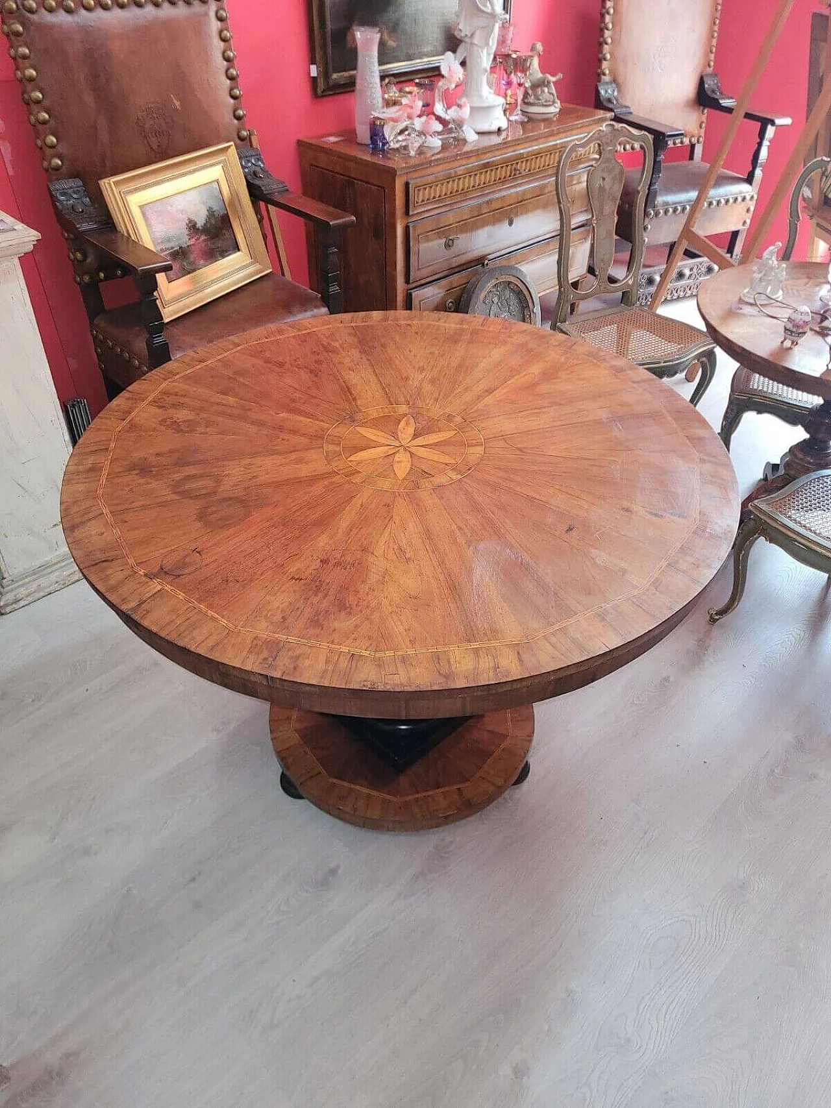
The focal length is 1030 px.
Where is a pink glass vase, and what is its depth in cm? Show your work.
Position in the image: (367, 81)
Opposite edges: (365, 145), (368, 26)
Size in the image = sqrt((368 - 365)^2 + (145 - 26)^2) = 119 px
True size ≈ 30.0 cm
Distance from the camera = focal length * true size / size in the image = 1030 * 30.0 / 119 = 259.7 cm
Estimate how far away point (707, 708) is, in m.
2.083
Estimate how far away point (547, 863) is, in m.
1.822
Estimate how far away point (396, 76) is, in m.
2.831
